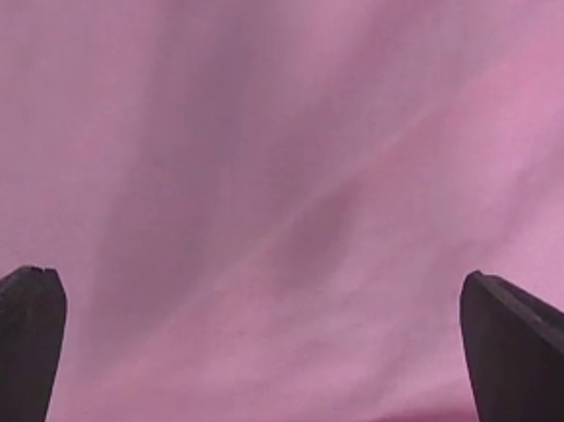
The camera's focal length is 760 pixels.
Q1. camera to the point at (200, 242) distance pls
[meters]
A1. The camera is 0.189 m from the point at (200, 242).

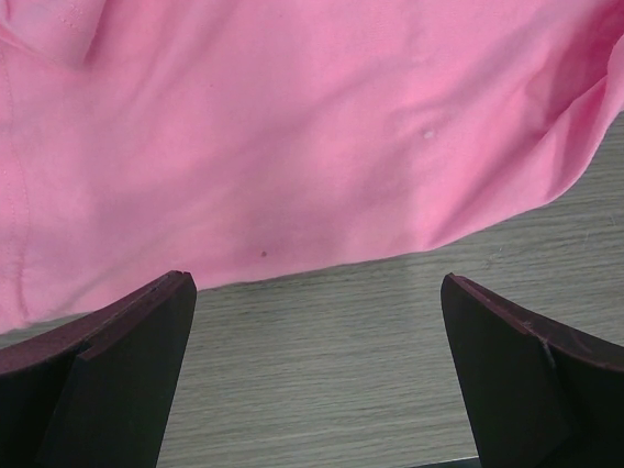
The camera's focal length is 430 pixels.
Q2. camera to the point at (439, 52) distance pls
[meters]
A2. The camera is 0.206 m from the point at (439, 52).

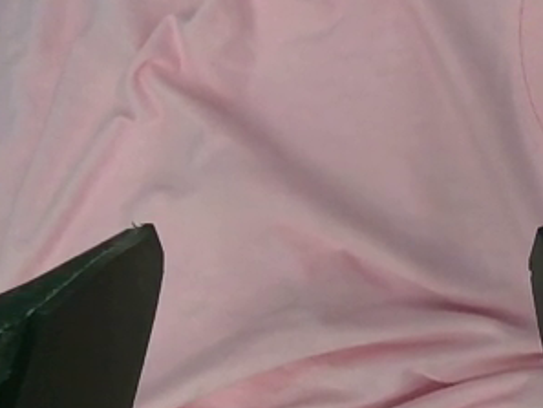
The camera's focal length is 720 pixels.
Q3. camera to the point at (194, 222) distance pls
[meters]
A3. The camera is 0.393 m from the point at (194, 222).

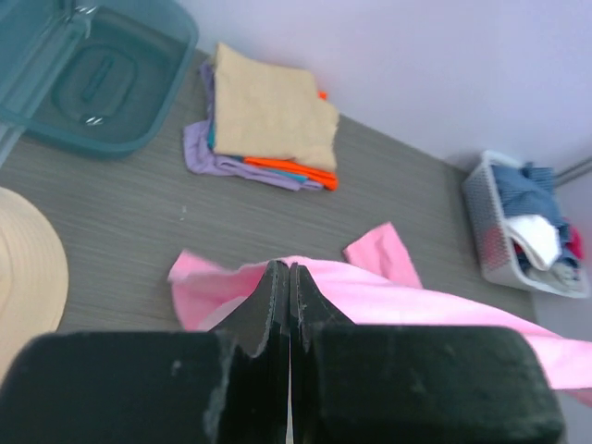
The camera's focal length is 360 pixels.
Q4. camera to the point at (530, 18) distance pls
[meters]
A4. The camera is 0.631 m from the point at (530, 18).

